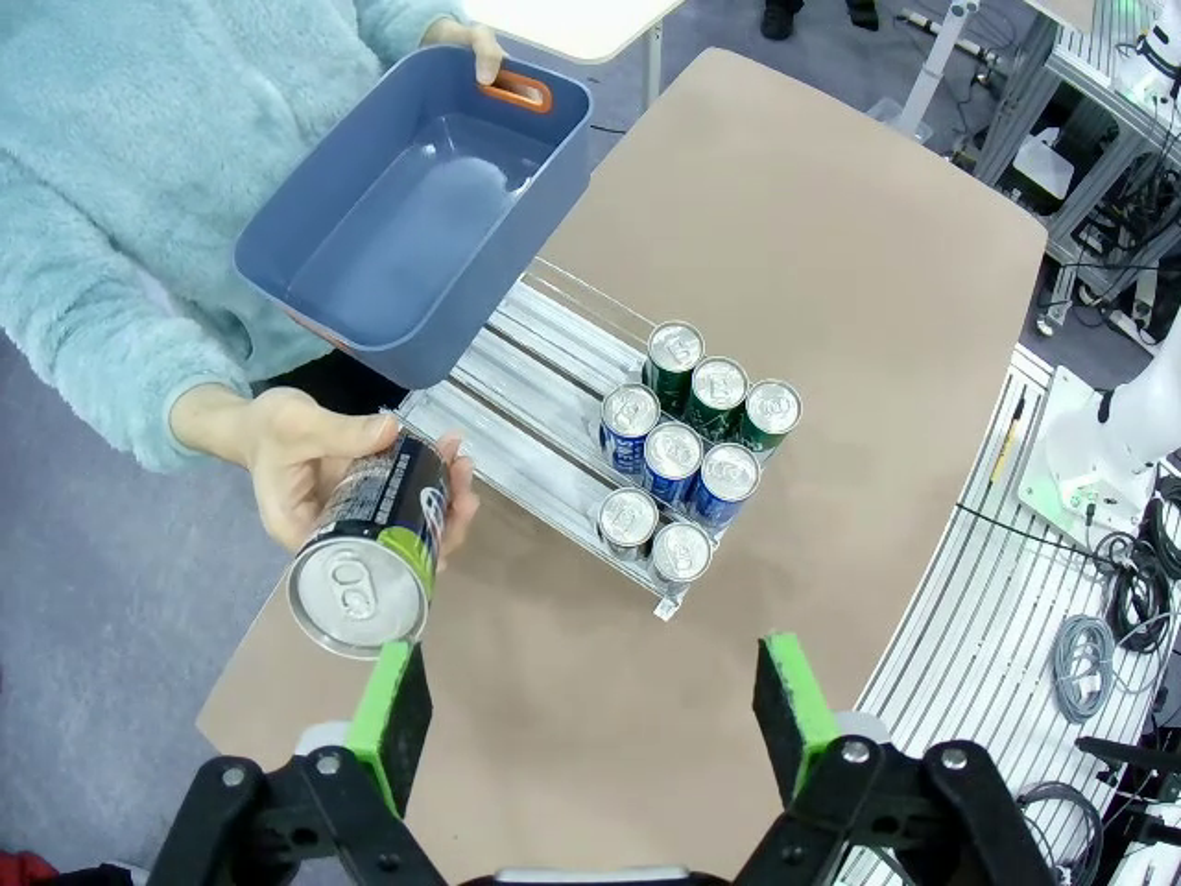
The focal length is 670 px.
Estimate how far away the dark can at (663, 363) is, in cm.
60.0
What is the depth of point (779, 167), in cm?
82.2
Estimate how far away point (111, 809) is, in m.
1.344
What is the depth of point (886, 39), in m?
2.130
